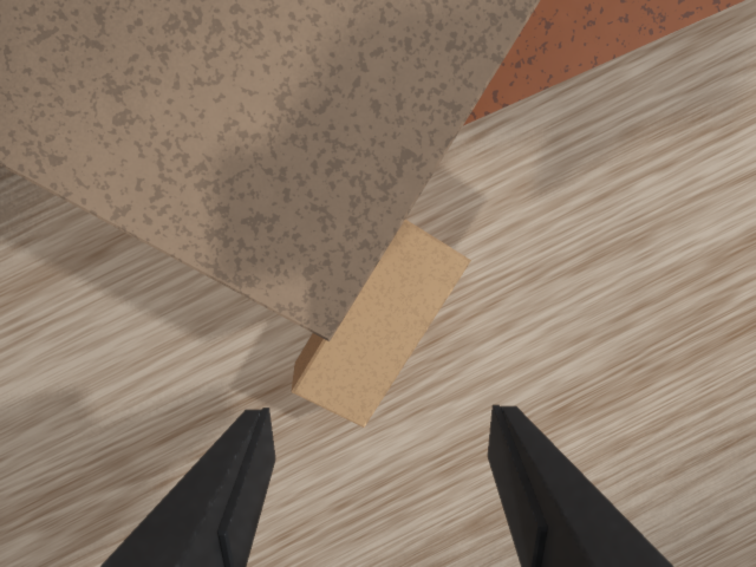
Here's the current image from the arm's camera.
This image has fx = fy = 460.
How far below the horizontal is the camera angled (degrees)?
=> 75°
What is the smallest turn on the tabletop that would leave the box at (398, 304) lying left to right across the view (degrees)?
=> 58°
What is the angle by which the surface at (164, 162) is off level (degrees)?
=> 0°
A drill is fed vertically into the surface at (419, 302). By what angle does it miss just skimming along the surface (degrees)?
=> 90°
